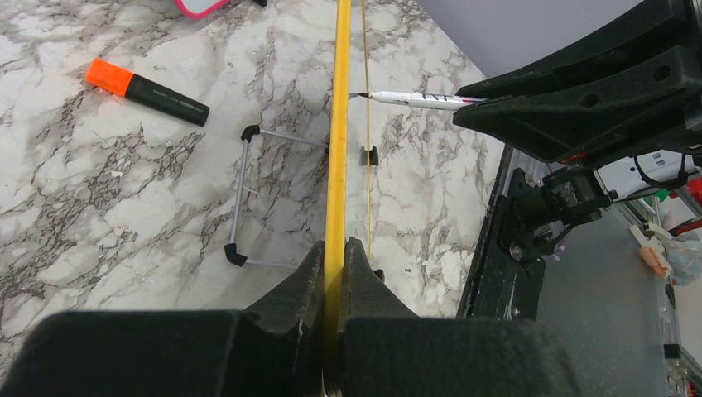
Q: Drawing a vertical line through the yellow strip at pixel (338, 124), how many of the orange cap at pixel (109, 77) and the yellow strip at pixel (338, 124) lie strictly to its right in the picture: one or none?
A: None
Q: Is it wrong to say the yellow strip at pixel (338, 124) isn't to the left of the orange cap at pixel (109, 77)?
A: No
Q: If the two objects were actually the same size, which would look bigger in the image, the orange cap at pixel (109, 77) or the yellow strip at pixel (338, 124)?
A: The yellow strip
